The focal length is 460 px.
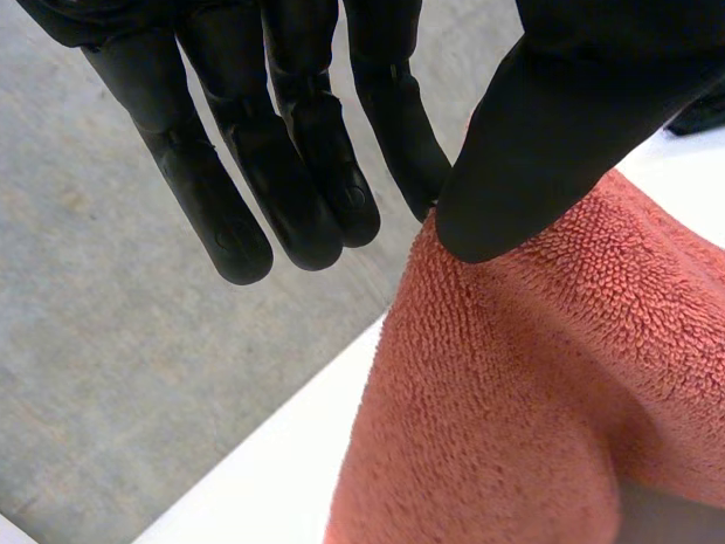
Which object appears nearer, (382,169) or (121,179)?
(121,179)

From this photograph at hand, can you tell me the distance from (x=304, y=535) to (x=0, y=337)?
460mm

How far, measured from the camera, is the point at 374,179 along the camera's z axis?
73.9cm

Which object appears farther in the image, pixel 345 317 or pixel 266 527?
pixel 345 317

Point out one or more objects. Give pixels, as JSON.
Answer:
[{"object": "towel", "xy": [517, 399]}]

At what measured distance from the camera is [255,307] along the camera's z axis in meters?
0.69

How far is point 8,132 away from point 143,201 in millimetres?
169

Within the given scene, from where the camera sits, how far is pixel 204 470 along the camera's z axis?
26.37 inches

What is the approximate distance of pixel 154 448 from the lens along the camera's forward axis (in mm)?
646

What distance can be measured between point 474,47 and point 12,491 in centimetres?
95.2

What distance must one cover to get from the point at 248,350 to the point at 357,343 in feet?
0.54

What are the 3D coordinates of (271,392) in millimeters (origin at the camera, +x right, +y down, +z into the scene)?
(-138, 184, 700)

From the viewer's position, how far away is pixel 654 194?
527 mm

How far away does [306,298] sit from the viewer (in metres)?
0.71

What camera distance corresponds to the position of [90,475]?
2.033ft

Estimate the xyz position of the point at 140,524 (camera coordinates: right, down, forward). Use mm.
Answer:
(-314, 358, 644)

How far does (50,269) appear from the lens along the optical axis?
23.19 inches

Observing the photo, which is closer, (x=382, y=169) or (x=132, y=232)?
(x=132, y=232)
